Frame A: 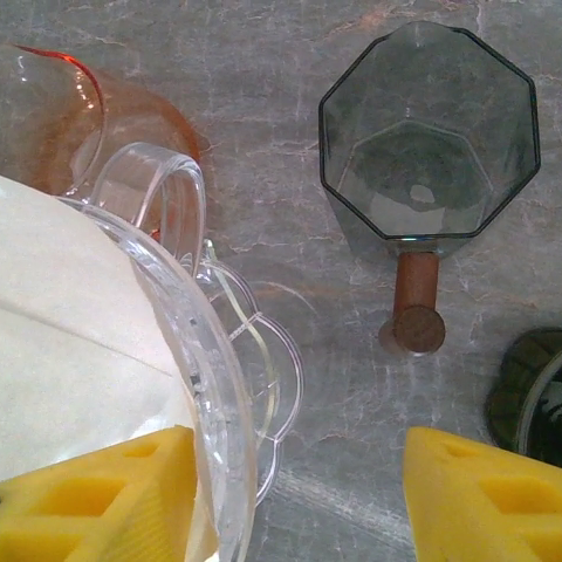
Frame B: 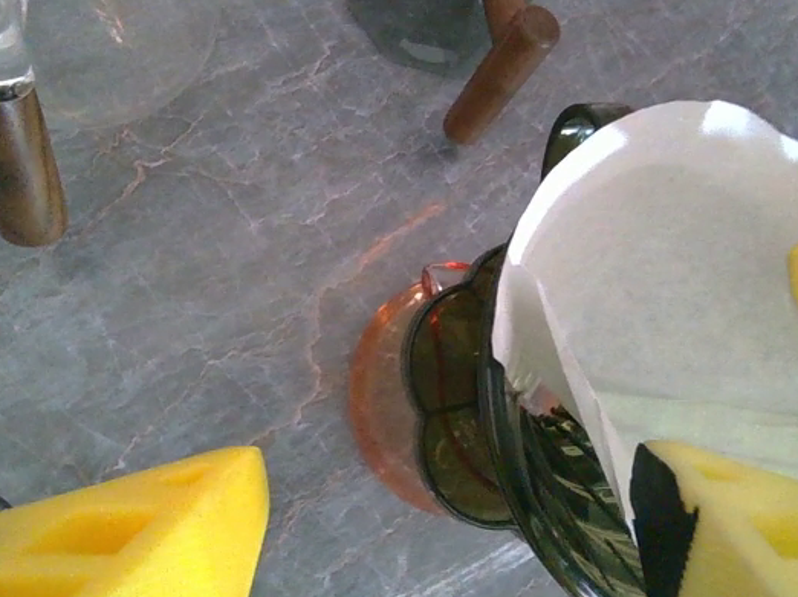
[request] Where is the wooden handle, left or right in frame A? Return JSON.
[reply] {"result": "right"}
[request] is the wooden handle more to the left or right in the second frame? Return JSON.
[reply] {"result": "left"}
